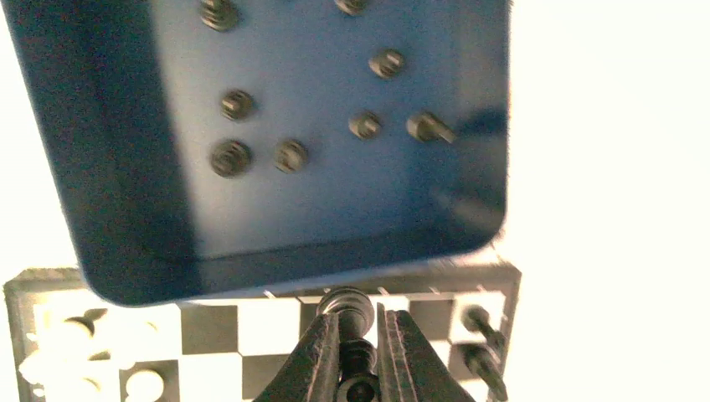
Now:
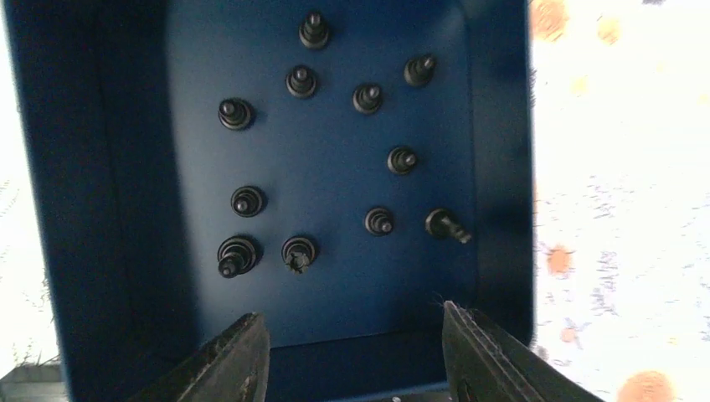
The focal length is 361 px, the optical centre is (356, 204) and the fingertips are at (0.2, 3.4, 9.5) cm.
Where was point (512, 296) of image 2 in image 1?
[488, 192]
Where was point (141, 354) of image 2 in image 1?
[142, 254]
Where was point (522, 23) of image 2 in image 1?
out of view
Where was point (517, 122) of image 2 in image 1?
[495, 23]
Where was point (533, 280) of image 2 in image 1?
[506, 178]
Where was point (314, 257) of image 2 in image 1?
[305, 161]
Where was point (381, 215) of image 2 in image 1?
[367, 118]
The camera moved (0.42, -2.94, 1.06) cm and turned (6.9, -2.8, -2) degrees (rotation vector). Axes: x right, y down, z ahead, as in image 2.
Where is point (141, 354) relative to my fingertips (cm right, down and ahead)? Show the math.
Match in image 1: (142, 254)
Lens distortion: small
Without the rotation = (142, 254) rotated by (-6.9, 2.8, 2) degrees = (158, 290)
Shift in y = 290 - 354 = -64 px
Pixels from centre = 290 - 204 = 86 px
Depth = (focal length * move down - pixels from centre * move ahead) / shift = (361 * (-2.94) - 86 * 1.06) / (-64) = (-1061.34 - 91.16) / (-64) = -1152.5 / (-64) = 18.0 cm
Right of the camera: about -10.9 cm
Down from the camera: about 7.6 cm
Offset = (right, down, depth) - fingertips = (-10.9, 7.6, 18.0) - (0.2, 3.4, 9.5) = (-11.1, 4.2, 8.5) cm
If I closed now, would that point be between the fingertips? no
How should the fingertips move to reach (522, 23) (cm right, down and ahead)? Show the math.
Match in image 1: out of view, so can't triangulate
Depth by eye: about 14.4 cm
Right of the camera = (x - centre x) * depth / focal length = (522 - 356) * 14.4 / 361 = 6.6 cm
Down from the camera = (y - centre y) * depth / focal length = (23 - 204) * 14.4 / 361 = -7.2 cm
Offset = (right, down, depth) - fingertips = (6.6, -7.2, 14.4) - (0.2, 3.4, 9.5) = (6.4, -10.6, 4.9) cm
If I closed now, would that point be between the fingertips? no
